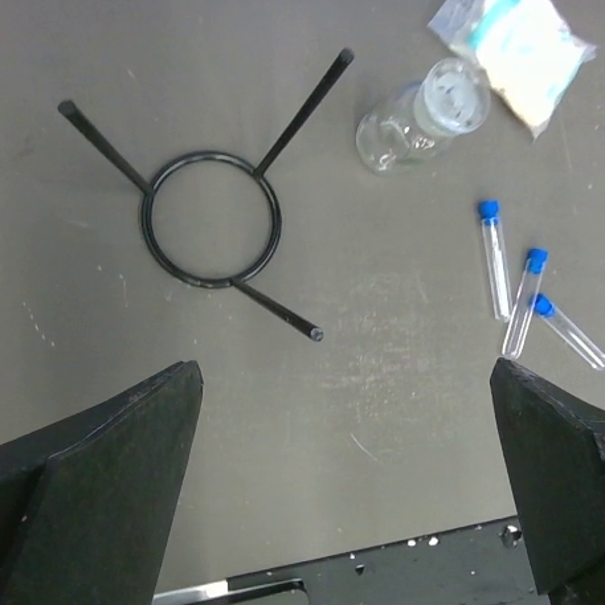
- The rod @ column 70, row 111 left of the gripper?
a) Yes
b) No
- a)
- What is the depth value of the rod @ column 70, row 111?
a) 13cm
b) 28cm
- b)
